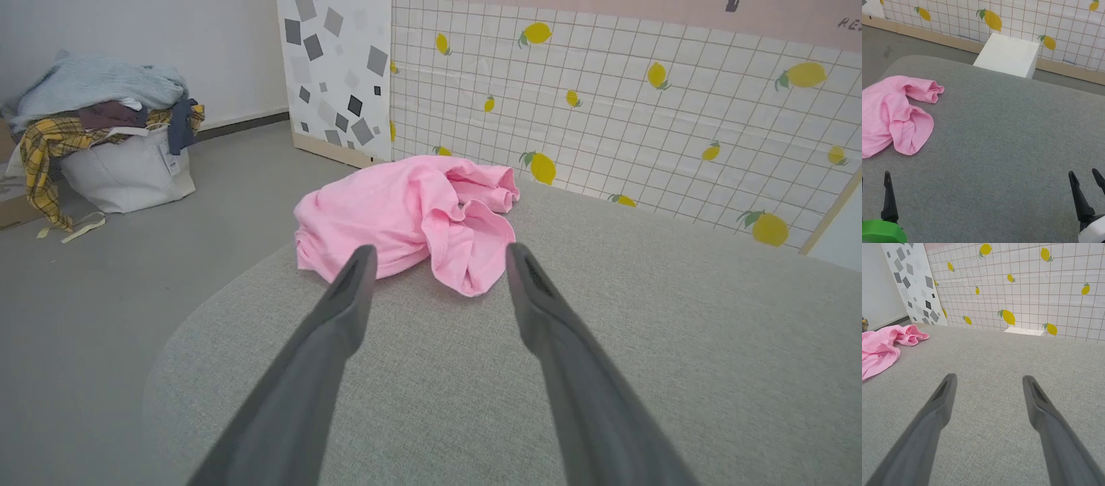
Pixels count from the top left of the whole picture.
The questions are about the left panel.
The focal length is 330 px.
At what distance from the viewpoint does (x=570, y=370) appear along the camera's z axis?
66 millimetres

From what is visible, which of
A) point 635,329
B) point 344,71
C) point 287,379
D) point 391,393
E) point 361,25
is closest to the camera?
point 287,379

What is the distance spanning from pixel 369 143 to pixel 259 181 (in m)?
0.459

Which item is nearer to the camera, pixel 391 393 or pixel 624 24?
pixel 391 393

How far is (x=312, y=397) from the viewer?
0.065 meters

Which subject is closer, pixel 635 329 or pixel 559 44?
pixel 635 329

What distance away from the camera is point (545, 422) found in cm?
20.8

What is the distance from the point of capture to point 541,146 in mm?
967

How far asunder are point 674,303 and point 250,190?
50.83 inches

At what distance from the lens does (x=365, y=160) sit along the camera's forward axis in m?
1.333

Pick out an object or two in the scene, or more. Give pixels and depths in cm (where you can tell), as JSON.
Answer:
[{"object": "yellow plaid cloth", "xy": [46, 141]}, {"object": "white bag", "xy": [128, 179], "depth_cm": 97.2}, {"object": "pale blue knit", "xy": [100, 82], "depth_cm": 86.4}]

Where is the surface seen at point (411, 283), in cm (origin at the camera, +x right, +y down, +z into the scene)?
(-1.6, 5.0, 30.2)

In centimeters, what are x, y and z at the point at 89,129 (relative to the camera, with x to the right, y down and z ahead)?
(-92.0, -26.9, 84.5)

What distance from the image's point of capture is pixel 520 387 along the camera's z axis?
0.224m

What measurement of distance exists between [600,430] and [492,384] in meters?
0.187

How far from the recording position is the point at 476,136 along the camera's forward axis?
3.450 ft

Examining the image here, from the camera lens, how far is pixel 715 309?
0.284 metres

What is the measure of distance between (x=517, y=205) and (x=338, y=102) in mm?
1052
